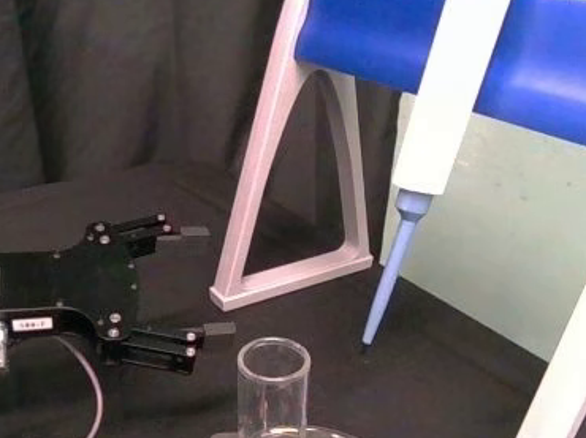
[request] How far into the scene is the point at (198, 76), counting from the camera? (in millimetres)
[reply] 810 millimetres
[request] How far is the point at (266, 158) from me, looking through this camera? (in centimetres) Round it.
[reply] 50 centimetres
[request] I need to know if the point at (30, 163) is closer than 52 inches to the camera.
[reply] Yes
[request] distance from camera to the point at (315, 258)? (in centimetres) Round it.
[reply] 61 centimetres
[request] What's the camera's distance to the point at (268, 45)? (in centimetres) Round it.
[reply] 82 centimetres
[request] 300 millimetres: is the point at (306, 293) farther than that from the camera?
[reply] Yes
